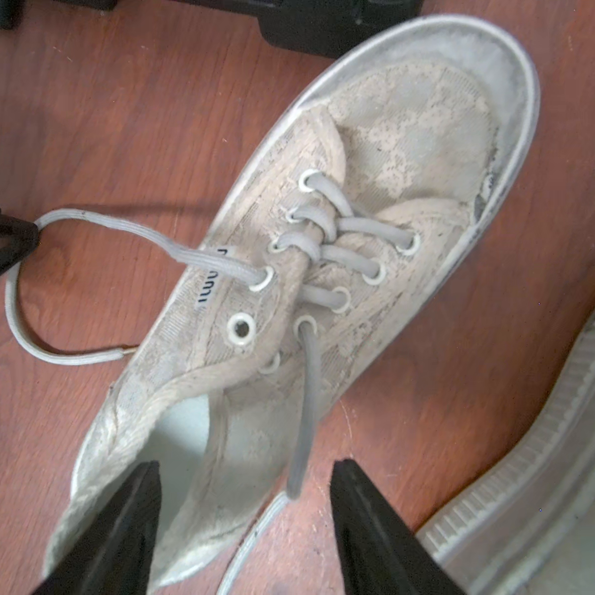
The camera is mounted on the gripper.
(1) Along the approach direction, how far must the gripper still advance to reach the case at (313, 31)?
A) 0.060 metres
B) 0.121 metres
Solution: B
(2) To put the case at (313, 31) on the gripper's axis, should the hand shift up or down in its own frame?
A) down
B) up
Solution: B
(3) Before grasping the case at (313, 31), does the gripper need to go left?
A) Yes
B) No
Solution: B
